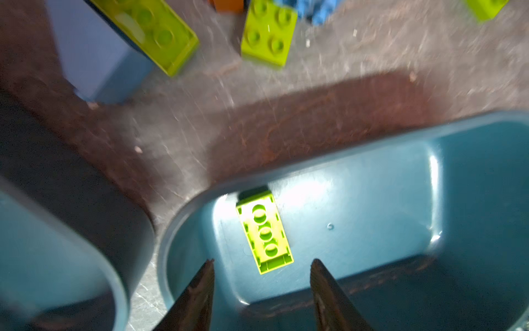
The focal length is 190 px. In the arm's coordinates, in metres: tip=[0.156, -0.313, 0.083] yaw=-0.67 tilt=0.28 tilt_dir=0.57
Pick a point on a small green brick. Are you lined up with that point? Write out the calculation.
Small green brick: at (270, 19)
Where the gripper would land: (253, 214)
Error right in the image ≈ 0.012 m
Error up in the image ≈ 0.130 m
Image right, in the arm's axes = (cos(yaw), sin(yaw)) = (cos(-0.67), sin(-0.67)) = (0.784, -0.621)
Image up, in the arm's axes = (-sin(yaw), cos(yaw)) = (0.621, 0.784)
Move = error right · image right + error up · image up = 0.012 · (0.784, -0.621) + 0.130 · (0.621, 0.784) = (0.090, 0.094) m
Goal = tip + move = (0.156, -0.313) + (0.090, 0.094) = (0.246, -0.219) m
Distance to move = √(0.090² + 0.094²) = 0.130 m
Lined up (within 0.02 m)? 0.130 ≥ 0.02, so no
